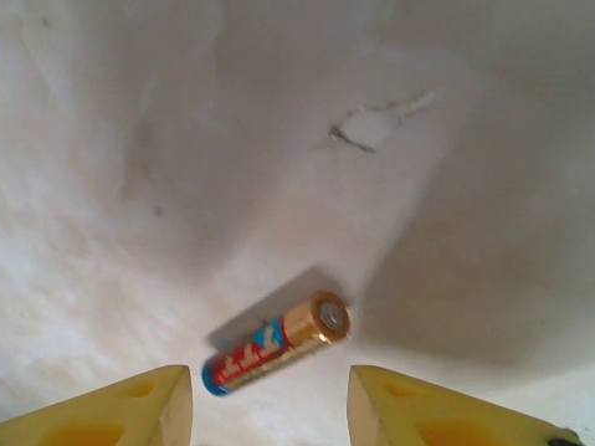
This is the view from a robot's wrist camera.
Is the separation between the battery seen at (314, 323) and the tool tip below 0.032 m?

yes

